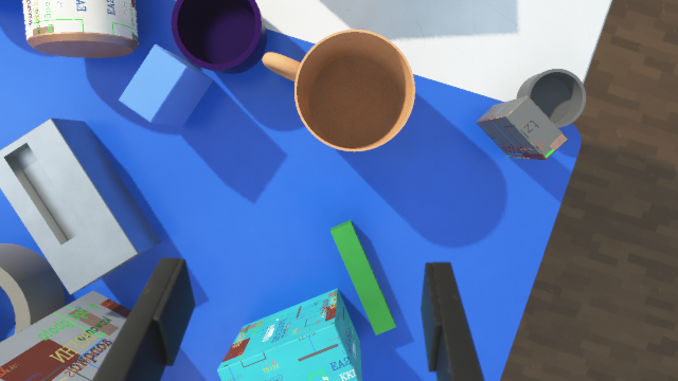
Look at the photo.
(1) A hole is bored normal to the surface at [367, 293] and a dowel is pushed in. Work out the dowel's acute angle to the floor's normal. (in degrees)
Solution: 0°.
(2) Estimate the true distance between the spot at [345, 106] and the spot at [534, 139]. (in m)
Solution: 0.149 m.
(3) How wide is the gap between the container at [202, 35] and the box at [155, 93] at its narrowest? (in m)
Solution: 0.003 m.
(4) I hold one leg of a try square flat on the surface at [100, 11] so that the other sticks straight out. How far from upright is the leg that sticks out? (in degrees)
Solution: 44°.
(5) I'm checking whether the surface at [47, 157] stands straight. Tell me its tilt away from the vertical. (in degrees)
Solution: 90°.
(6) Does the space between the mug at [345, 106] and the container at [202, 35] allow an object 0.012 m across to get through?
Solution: No.
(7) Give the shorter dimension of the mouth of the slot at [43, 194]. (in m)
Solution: 0.021 m.
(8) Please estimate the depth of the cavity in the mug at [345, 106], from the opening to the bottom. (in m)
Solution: 0.079 m.
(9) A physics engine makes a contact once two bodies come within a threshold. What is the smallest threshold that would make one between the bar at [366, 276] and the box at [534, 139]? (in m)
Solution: 0.128 m.
